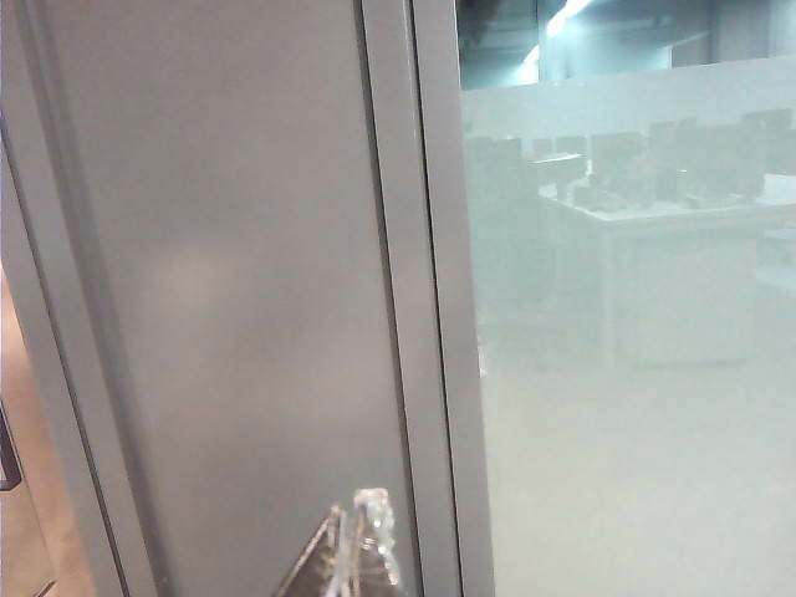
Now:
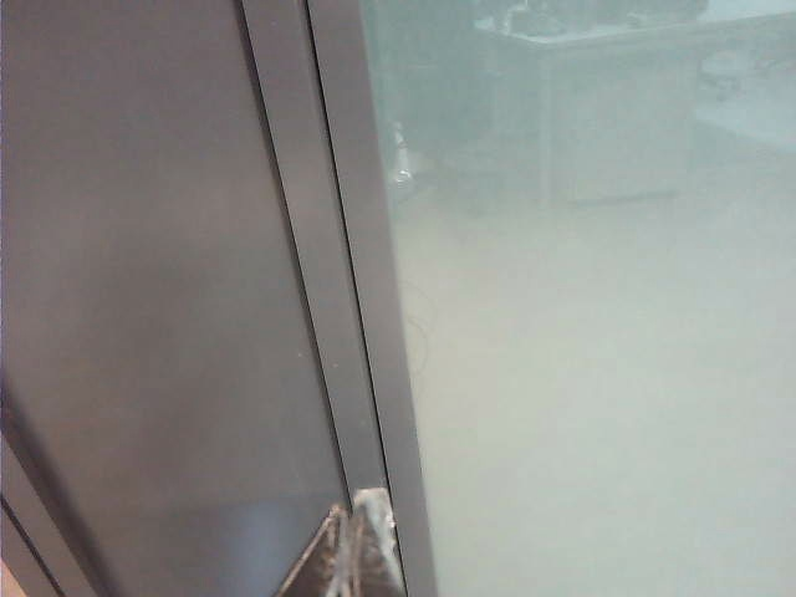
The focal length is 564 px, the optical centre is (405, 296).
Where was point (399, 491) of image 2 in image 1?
out of view
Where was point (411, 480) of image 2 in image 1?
out of view
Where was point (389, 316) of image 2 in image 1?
[485, 575]
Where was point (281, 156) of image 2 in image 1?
[414, 456]
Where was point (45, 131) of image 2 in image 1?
[253, 431]
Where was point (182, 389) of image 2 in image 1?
out of view
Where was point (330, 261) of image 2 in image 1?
[441, 531]
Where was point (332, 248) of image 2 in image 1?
[444, 521]
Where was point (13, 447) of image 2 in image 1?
out of view
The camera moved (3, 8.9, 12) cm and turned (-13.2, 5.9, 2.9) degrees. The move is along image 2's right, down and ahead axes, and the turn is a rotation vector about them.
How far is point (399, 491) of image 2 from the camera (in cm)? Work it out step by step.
Match in image 1: out of view, so can't triangulate
Depth ≈ 39.0 cm
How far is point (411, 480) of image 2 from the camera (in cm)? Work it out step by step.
Match in image 1: out of view, so can't triangulate
Depth ≈ 38.7 cm
